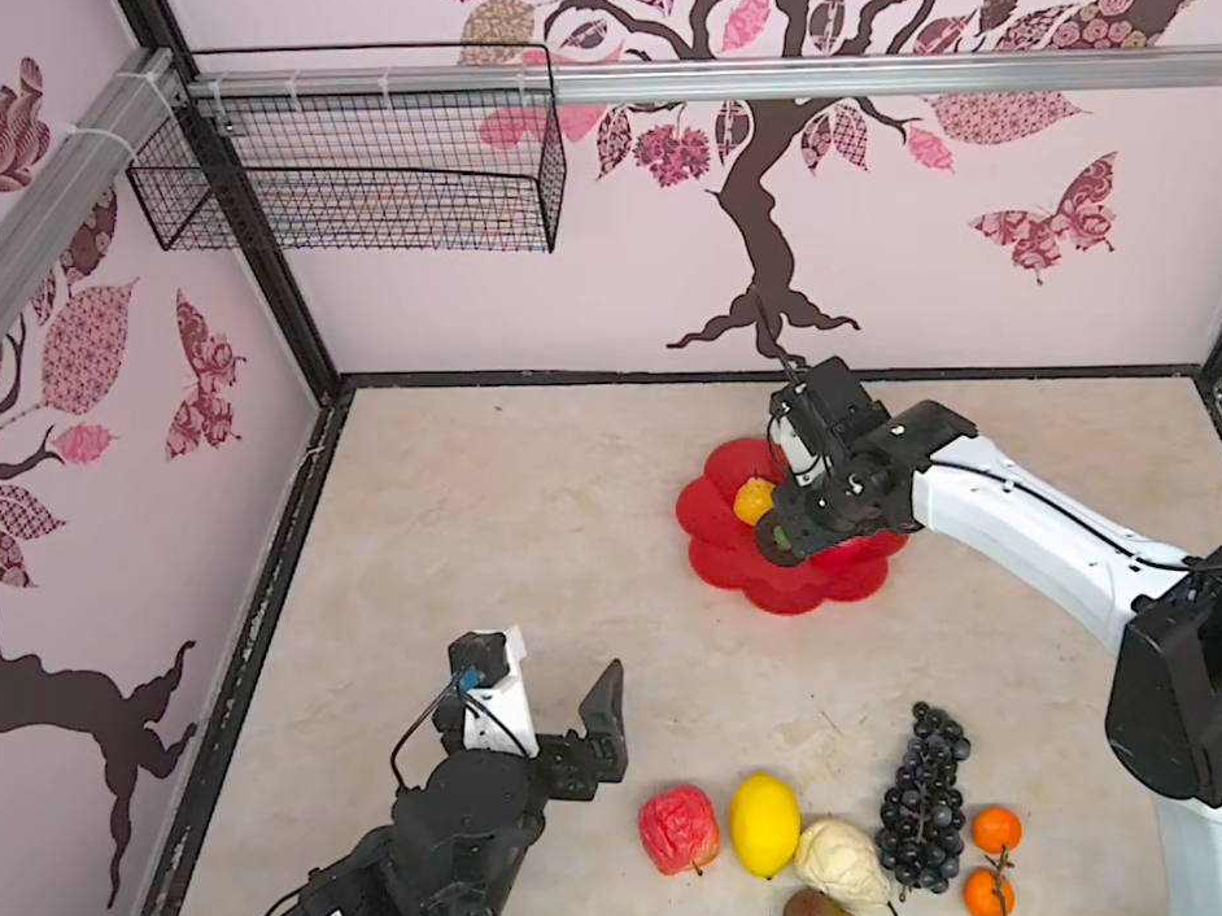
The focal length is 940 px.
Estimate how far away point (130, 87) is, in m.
0.847
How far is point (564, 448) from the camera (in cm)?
116.4
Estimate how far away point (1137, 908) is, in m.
0.826
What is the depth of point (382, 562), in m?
1.058
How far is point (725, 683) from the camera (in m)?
0.970
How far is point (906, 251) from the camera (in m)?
1.157
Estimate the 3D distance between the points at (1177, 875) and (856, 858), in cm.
26.4
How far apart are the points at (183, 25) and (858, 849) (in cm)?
98.8
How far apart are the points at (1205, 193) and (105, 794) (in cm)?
130.5
